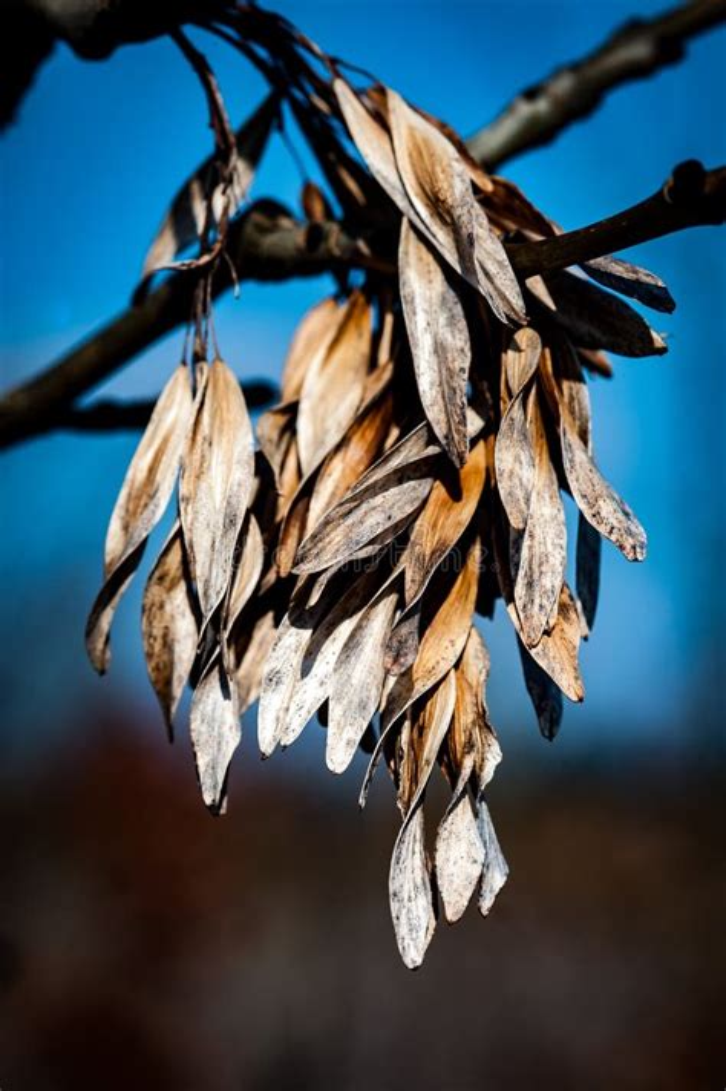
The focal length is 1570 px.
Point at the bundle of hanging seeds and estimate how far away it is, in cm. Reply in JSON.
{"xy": [379, 477], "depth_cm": 21.1}
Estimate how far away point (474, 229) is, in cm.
21.8
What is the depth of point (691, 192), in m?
0.184
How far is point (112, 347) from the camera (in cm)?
30.4
